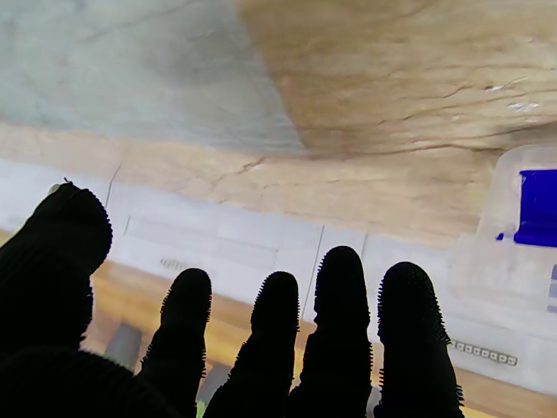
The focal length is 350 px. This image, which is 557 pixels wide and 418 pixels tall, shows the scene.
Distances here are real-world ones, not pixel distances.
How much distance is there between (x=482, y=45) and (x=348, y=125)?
0.073 m

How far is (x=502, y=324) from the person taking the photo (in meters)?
0.367

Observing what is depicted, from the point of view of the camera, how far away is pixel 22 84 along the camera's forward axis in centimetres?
24.3

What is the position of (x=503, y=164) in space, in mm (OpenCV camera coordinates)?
(97, -19, 164)

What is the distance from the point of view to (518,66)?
123 millimetres

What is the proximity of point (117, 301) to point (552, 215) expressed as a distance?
1.676 ft

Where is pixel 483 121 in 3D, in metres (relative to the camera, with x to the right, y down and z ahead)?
(0.083, -0.036, 0.155)

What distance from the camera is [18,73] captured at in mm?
227

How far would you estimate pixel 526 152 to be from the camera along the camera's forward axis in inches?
6.27

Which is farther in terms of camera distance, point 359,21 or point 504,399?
point 504,399

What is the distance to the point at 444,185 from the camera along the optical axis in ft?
0.741

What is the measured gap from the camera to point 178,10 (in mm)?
133

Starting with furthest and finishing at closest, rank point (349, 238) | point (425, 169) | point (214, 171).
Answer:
point (349, 238), point (214, 171), point (425, 169)

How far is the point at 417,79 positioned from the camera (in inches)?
5.51

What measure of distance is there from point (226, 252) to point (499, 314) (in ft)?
1.017

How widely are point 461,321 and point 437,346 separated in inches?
12.43

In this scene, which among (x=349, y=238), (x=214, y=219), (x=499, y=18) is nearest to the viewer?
(x=499, y=18)

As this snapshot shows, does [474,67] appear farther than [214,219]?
No

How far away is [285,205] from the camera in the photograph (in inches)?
15.01

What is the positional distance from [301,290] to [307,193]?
157 millimetres

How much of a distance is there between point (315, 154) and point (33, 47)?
0.179 meters

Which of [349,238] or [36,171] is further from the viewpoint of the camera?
[36,171]

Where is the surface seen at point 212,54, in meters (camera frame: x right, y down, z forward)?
(-0.030, -0.068, 0.154)
